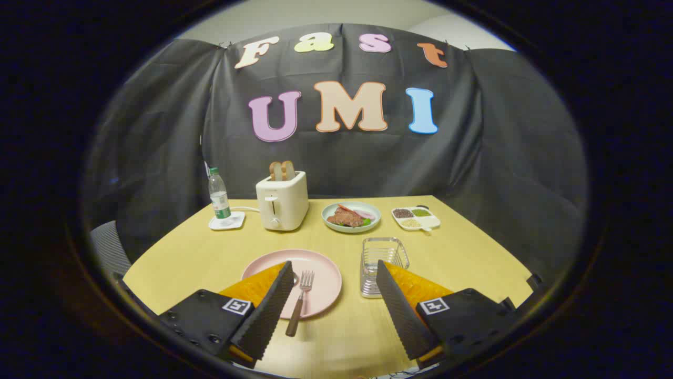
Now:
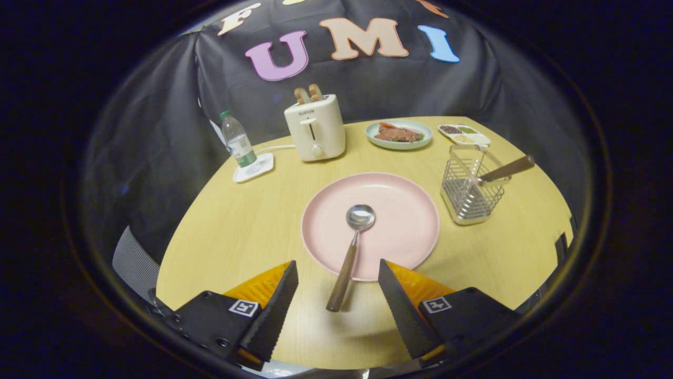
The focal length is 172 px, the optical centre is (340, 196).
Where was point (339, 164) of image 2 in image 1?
[291, 237]
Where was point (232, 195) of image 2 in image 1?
[205, 238]
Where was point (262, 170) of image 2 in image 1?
[232, 226]
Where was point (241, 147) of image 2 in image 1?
[219, 202]
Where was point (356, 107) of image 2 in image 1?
[329, 180]
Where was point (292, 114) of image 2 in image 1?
[260, 189]
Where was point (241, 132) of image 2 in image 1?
[222, 189]
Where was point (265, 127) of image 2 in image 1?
[247, 184]
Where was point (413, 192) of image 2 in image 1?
[331, 271]
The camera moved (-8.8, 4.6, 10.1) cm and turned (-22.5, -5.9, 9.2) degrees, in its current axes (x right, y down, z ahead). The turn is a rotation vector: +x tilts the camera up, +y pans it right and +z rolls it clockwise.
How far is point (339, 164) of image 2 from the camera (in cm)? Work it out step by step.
In image 1: (291, 237)
Lens distortion: too large to triangulate
Depth by eye ≈ 42.8 cm
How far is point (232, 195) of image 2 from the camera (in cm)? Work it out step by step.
In image 1: (205, 238)
Lens distortion: too large to triangulate
Depth by eye ≈ 41.4 cm
